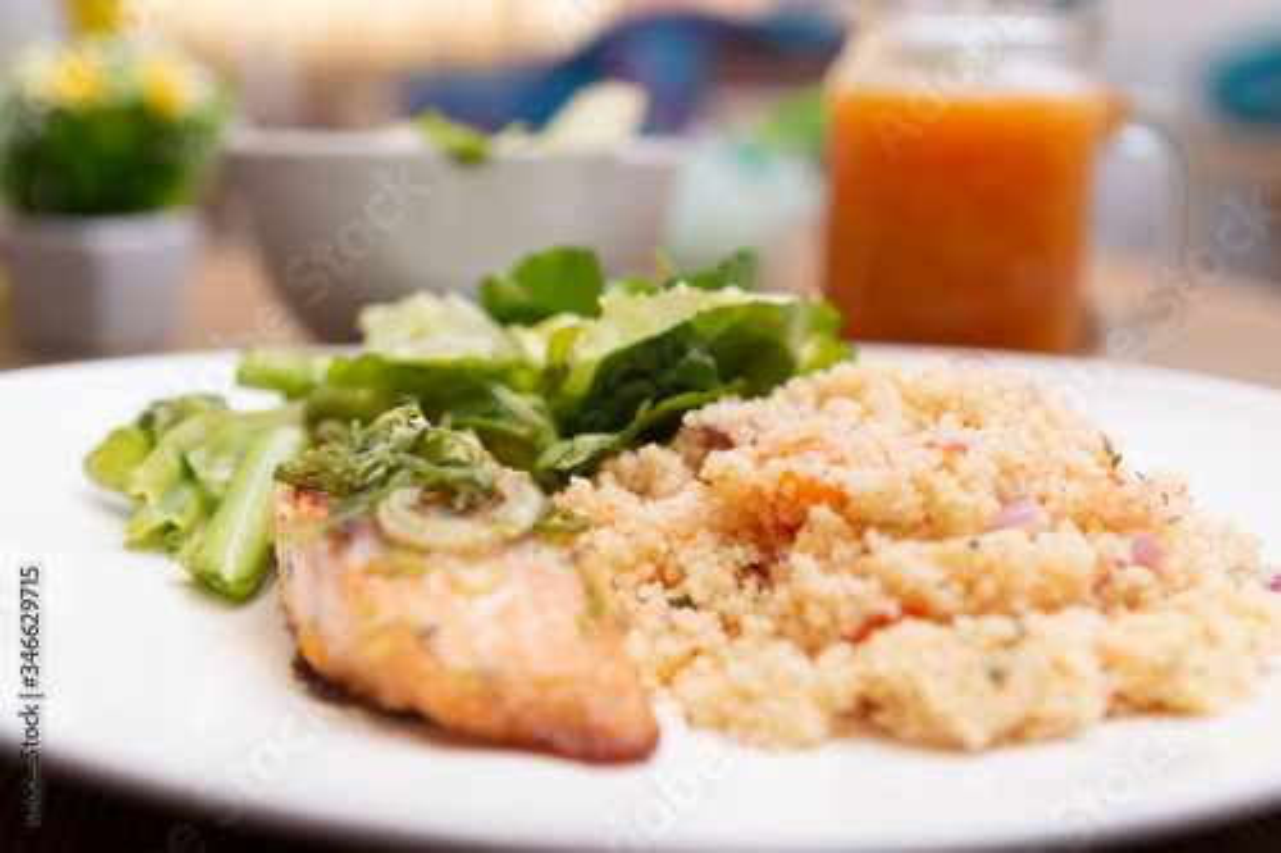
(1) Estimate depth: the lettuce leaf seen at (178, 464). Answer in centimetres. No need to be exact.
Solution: 44 cm, roughly.
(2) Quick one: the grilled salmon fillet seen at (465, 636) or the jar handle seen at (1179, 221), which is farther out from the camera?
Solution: The jar handle is further away.
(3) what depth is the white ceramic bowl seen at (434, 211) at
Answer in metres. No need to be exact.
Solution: I'd estimate 0.62 m.
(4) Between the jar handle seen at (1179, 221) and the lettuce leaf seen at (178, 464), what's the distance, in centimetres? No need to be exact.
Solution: Just about 39 cm.
